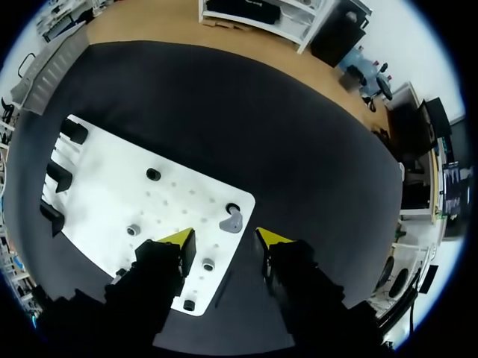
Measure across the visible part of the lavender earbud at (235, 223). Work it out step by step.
True span ≈ 1.4 cm
Edge pixels: (227, 217), (242, 228)
Span in pixels = √((242 − 227)² + (228 − 217)²) = 19 px
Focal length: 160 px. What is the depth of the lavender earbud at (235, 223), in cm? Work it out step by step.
Depth = focal length × true span ÷ span in pixels = 160 × 1.4 ÷ 19 = 11.8 cm
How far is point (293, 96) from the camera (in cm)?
18.6
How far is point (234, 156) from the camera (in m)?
0.16
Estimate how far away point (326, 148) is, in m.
0.18
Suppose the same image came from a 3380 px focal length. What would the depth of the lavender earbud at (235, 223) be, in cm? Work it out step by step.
Depth = focal length × true span ÷ span in pixels = 3380 × 1.4 ÷ 19 = 249.1 cm
